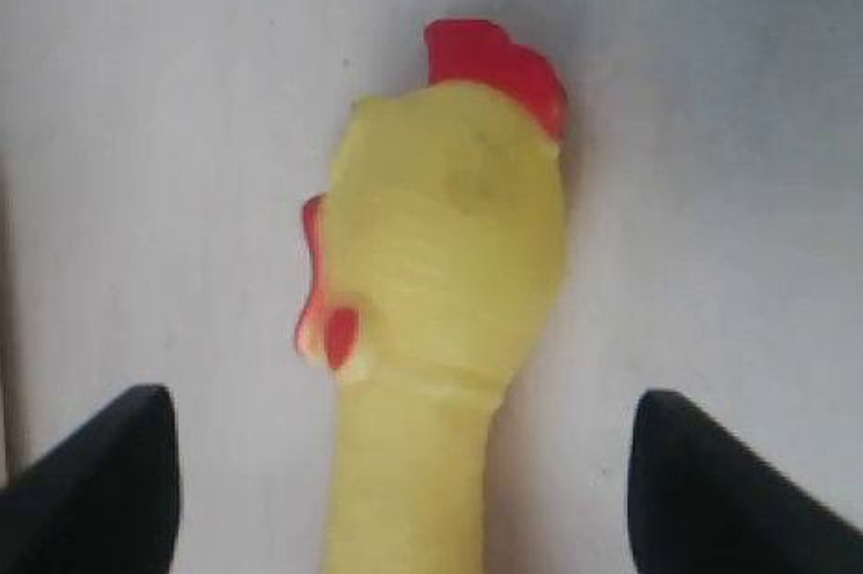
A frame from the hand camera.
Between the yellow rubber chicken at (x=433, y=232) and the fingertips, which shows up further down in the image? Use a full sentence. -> The fingertips are further down in the image.
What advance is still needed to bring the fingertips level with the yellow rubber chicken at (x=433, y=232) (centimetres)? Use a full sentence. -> The forward distance from the fingertips along the approach axis to the yellow rubber chicken at (x=433, y=232) is 3.3 centimetres.
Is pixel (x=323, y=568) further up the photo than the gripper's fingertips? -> No.
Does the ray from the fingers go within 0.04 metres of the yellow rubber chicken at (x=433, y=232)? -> yes
